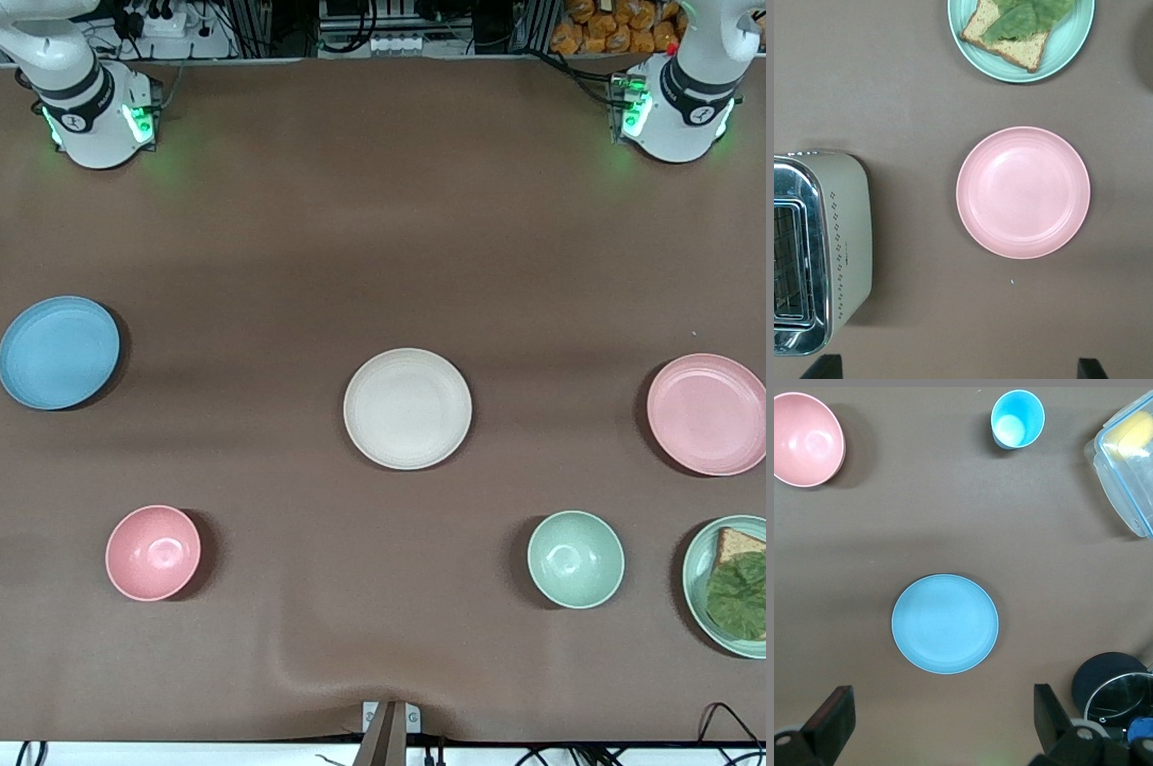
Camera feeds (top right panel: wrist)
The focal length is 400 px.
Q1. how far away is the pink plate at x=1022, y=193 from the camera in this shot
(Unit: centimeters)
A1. 61.5 centimeters or so.

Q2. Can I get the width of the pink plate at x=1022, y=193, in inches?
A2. About 8.0 inches, judging by the image.

